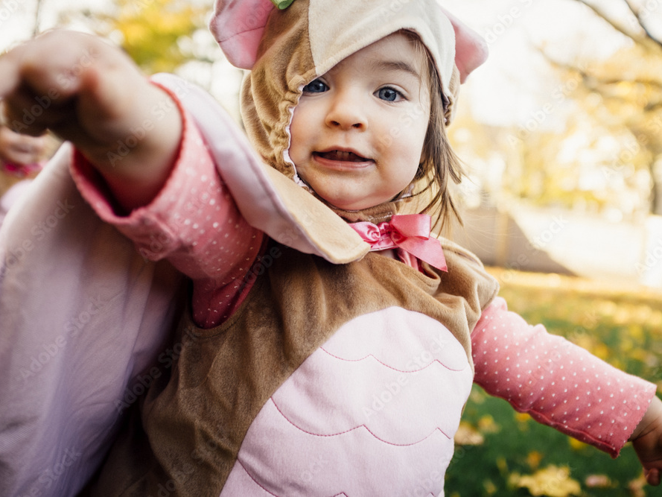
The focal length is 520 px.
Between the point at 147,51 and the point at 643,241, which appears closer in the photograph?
the point at 147,51

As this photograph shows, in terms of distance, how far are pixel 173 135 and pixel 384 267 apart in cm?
62

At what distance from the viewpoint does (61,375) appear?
41.3 inches

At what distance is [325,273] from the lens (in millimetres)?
1161

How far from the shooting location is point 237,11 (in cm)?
139

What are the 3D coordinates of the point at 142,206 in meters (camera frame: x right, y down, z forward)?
(-0.29, -0.06, 0.79)

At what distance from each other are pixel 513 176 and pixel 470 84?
6.47 m

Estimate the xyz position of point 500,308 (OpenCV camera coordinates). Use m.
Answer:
(0.48, 0.17, 1.46)

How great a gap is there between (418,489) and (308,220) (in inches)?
24.7

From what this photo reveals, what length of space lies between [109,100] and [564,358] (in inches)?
50.8

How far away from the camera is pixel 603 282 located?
11.1 metres

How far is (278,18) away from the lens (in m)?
1.34

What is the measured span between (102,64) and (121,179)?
0.53 ft

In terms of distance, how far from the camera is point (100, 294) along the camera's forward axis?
3.41 feet

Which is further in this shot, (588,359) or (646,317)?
(646,317)

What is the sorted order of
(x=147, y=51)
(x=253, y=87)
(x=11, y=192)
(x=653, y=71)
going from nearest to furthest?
(x=253, y=87)
(x=11, y=192)
(x=653, y=71)
(x=147, y=51)

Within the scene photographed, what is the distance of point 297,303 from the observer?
1.09 m

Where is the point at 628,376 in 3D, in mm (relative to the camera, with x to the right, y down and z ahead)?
(845, 364, 1442)

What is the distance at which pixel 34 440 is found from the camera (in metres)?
1.04

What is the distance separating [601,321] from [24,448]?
20.5ft

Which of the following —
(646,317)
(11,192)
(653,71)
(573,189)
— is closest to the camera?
(11,192)

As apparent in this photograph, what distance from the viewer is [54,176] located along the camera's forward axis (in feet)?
2.99
